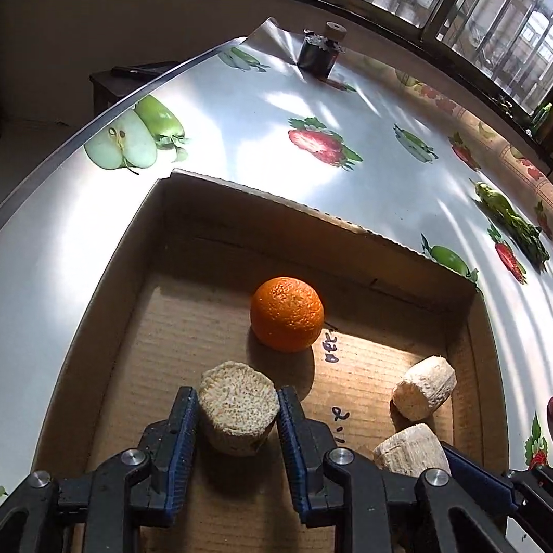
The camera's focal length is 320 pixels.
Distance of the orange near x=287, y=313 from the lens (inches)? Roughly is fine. 5
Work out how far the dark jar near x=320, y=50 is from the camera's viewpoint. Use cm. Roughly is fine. 35
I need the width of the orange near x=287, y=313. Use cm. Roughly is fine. 3
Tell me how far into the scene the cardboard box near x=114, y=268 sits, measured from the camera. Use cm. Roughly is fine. 12
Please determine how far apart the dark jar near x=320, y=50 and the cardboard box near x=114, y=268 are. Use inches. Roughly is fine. 19
